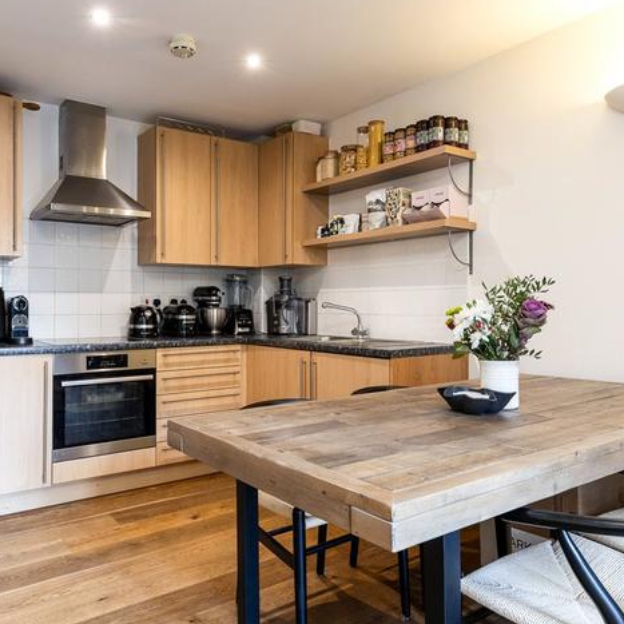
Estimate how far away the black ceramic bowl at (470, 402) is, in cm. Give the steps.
Opposite edges: (437, 390), (511, 400)
Physical size ≈ 21.4 cm
Apparent size = √((511 − 437)² + (400 − 390)²) = 75 px
Focal length ≈ 580 px
Depth = focal length × physical size / apparent size = 580 × 21.4 / 75 = 165.5 cm
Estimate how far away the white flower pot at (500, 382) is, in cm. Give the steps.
Opposite edges: (504, 360), (504, 410)
Physical size ≈ 14.8 cm
Apparent size = 410 − 360 = 50 px
Depth = focal length × physical size / apparent size = 580 × 14.8 / 50 = 171.7 cm
